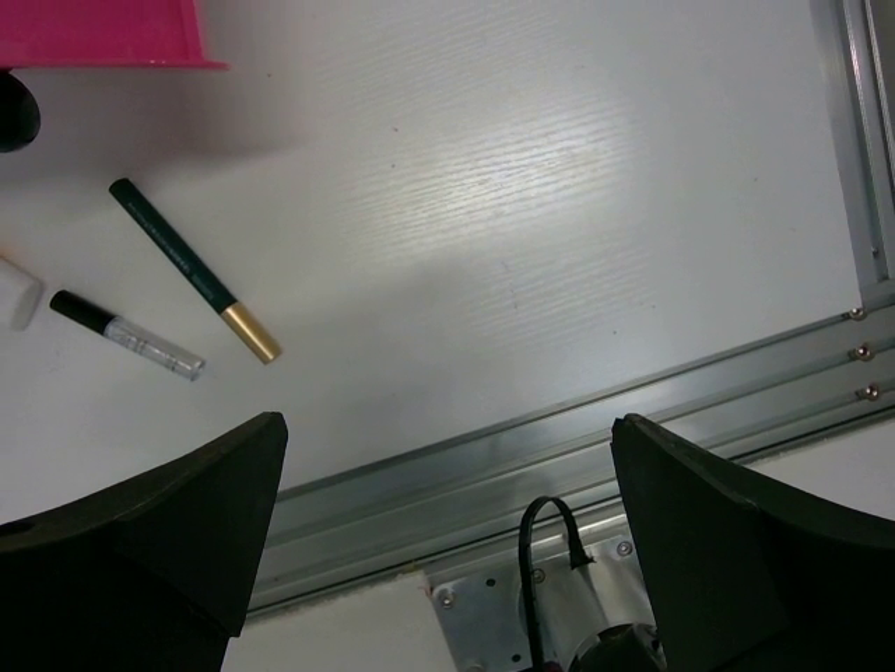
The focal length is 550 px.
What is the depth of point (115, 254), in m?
0.32
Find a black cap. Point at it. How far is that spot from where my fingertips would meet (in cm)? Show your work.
Where the fingertips would meet: pixel (447, 423), depth ≈ 14.9 cm
Black cap: pixel (66, 304), depth ≈ 31.4 cm
Ahead = object depth - fingertip depth = 31.4 - 14.9 = 16.5 cm
Right of the fingertips ≈ -22.3 cm
Down from the fingertips ≈ -4.4 cm
Straight-line distance = √(ahead² + right² + down²) = √(16.5² + (-22.3)² + (-4.4)²) = 28.1 cm
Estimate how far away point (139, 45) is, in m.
0.20
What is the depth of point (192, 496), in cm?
9.6
